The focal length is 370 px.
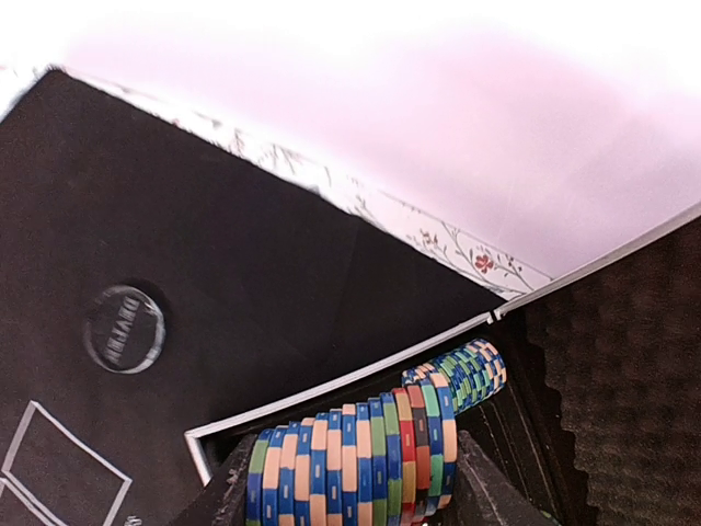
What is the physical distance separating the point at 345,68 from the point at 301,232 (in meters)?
0.121

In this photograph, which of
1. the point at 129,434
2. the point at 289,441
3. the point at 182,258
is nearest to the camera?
the point at 289,441

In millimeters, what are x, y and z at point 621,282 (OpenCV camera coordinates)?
(120, 9, 137)

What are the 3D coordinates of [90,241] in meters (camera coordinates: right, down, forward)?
(-0.204, -0.015, 0.240)

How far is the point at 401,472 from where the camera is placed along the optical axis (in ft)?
0.229

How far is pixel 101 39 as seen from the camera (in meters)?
0.243

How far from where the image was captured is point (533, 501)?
202 millimetres

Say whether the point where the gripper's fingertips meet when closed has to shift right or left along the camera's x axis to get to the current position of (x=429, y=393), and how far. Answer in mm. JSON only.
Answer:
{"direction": "right", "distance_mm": 17}

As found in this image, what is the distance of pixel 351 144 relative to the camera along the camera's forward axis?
26.3 centimetres

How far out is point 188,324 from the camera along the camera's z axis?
0.235m

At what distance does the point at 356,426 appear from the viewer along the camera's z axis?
0.257 ft

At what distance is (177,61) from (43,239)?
0.182 meters

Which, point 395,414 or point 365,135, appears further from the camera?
point 365,135

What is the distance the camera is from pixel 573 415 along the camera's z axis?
0.647 ft

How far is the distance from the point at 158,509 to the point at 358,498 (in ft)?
0.697

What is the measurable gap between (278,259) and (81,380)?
0.565 feet

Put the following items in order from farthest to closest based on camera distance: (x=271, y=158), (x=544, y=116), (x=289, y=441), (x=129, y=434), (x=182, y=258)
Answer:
(x=271, y=158) > (x=182, y=258) > (x=129, y=434) > (x=544, y=116) > (x=289, y=441)

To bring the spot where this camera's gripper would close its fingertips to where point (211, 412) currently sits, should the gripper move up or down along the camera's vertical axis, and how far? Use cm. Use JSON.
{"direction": "down", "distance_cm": 4.6}

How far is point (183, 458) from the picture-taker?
0.203 meters

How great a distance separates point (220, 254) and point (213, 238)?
0.57 inches

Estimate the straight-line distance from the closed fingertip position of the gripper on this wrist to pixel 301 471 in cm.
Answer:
2.8

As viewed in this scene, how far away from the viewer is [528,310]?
0.219 m

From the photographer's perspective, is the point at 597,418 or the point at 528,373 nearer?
the point at 597,418

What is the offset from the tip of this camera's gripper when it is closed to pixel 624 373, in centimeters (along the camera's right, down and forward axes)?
(13.4, 0.3, 5.3)

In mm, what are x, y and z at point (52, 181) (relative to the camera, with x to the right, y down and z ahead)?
(-266, -71, 250)

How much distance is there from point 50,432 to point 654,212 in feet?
1.427

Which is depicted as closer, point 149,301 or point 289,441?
point 289,441
